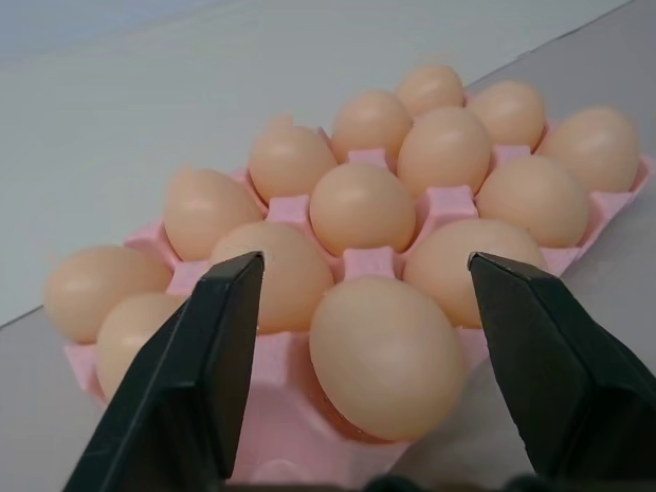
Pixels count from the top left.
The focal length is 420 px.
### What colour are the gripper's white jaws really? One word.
Black

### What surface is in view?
A plain, pale grey and white surface.

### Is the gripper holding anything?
No, its jaws are open around the nearest egg without clearly gripping it.

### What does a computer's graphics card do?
Renders images for display

### Camera distance of the pink egg carton at column 291, row 408?
around 0.126 meters

